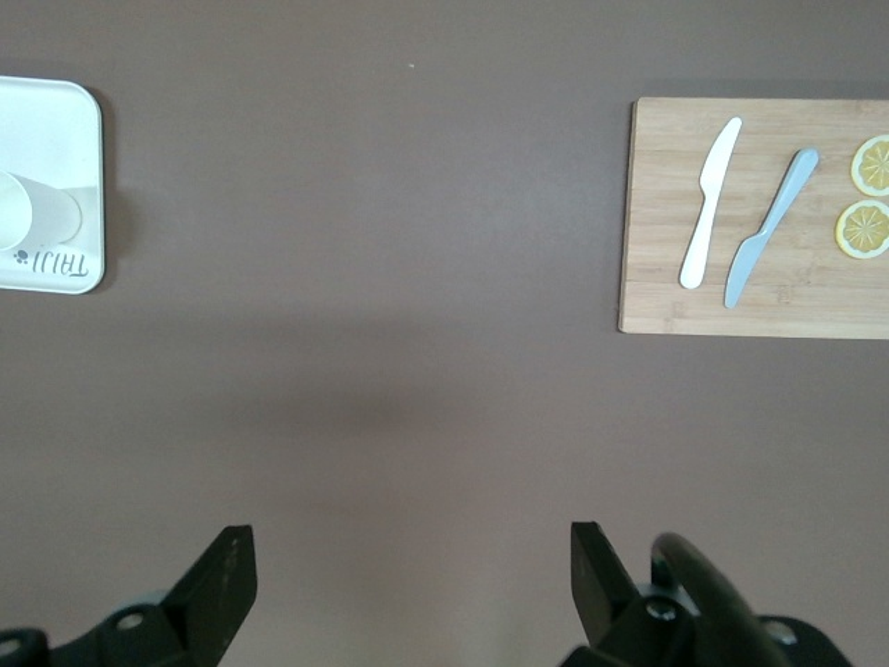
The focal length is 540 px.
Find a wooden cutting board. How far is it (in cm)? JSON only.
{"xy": [807, 291], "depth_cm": 55.8}
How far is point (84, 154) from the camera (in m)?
0.57
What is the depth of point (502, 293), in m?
0.58
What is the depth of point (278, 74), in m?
0.55
